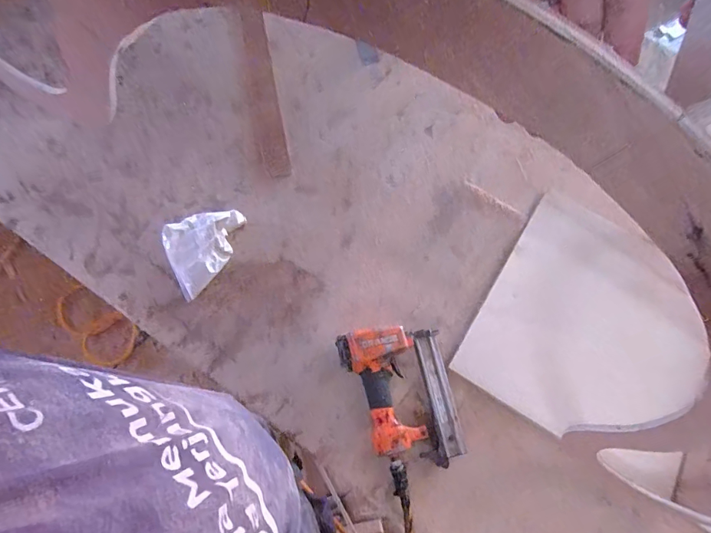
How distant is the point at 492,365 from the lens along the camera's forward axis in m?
0.70

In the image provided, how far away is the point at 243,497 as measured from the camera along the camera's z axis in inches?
10.96

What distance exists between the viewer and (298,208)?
0.80 meters

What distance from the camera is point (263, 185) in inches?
32.29

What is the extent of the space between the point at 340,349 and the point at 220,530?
17.55 inches

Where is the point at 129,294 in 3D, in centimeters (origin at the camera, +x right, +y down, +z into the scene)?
(-38.6, 4.9, 72.4)

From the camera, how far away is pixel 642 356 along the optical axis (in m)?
0.68

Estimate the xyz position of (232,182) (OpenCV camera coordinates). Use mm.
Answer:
(-234, -158, 830)

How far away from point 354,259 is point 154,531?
1.968 ft

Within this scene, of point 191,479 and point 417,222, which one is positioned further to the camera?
point 417,222

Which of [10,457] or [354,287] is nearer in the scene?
[10,457]

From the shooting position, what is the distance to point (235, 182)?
2.722 feet

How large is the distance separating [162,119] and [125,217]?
199mm

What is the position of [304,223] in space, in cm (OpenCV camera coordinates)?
(-9.4, -7.6, 79.3)

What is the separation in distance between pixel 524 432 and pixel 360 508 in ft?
2.72

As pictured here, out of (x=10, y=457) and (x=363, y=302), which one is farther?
(x=363, y=302)

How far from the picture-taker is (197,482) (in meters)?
0.26

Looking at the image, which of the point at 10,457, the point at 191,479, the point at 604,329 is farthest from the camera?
the point at 604,329

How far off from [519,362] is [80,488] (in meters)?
0.66

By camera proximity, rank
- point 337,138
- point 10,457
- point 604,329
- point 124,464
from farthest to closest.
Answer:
point 337,138 → point 604,329 → point 124,464 → point 10,457

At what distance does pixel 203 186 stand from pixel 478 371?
600 millimetres

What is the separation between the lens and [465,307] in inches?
29.52

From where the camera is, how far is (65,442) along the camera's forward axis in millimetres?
206
